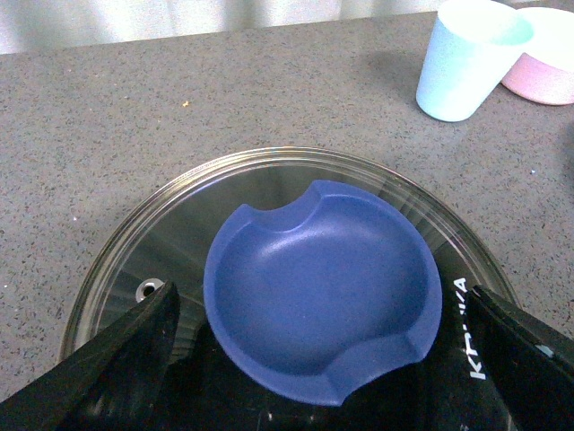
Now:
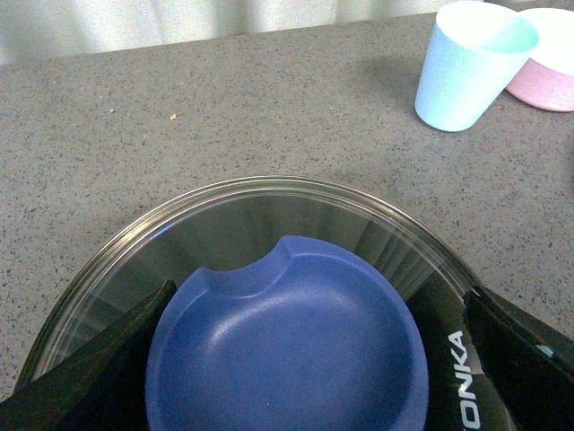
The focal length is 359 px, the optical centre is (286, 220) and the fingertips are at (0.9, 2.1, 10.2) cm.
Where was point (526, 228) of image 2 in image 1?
[521, 211]
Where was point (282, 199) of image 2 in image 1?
[296, 169]
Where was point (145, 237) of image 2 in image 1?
[168, 205]
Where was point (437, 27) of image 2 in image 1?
[438, 21]
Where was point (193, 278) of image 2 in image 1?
[235, 213]
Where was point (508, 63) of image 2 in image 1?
[504, 55]
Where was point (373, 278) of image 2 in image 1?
[395, 217]
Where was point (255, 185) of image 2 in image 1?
[273, 156]
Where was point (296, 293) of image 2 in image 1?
[327, 228]
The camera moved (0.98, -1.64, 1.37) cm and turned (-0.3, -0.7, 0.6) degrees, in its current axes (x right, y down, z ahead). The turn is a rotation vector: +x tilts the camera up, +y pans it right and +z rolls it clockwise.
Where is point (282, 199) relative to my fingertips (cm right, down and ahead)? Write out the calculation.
Same point in image 1: (296, 169)
Lens distortion: small
Without the rotation = (296, 169) rotated by (0.3, 0.7, -0.6) degrees = (300, 167)
Disparity in y = 167 - 199 = -32 px
Pixels from centre = 167 - 220 = -53 px
Depth = (focal length * move down - pixels from centre * move ahead) / disparity = (359 * (-1.64) - (-53) * 1.37) / (-32) = (-588.76 - (-72.61)) / (-32) = -516.15 / (-32) = 16.1 cm
Right of the camera = (x - centre x) * depth / focal length = (282 - 286) * 16.1 / 359 = -0.2 cm
Down from the camera = (y - centre y) * depth / focal length = (199 - 220) * 16.1 / 359 = -0.9 cm
Offset = (right, down, depth) - fingertips = (-0.2, -0.9, 16.1) - (0.9, 2.1, 10.2) = (-1.1, -3.0, 5.9) cm
Between the fingers? no
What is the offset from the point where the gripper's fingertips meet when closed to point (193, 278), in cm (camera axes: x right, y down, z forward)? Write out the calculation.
Same point in image 1: (235, 213)
Lens distortion: small
Without the rotation = (235, 213) rotated by (0.3, 0.7, -0.6) degrees = (239, 212)
Disparity in y = 212 - 278 = -66 px
Pixels from centre = 212 - 220 = -8 px
Depth = (focal length * move down - pixels from centre * move ahead) / disparity = (359 * (-1.64) - (-8) * 1.37) / (-66) = (-588.76 - (-10.96)) / (-66) = -577.8 / (-66) = 8.8 cm
Right of the camera = (x - centre x) * depth / focal length = (193 - 286) * 8.8 / 359 = -2.3 cm
Down from the camera = (y - centre y) * depth / focal length = (278 - 220) * 8.8 / 359 = 1.4 cm
Offset = (right, down, depth) - fingertips = (-2.3, 1.4, 8.8) - (0.9, 2.1, 10.2) = (-3.2, -0.7, -1.4) cm
Between the fingers? maybe
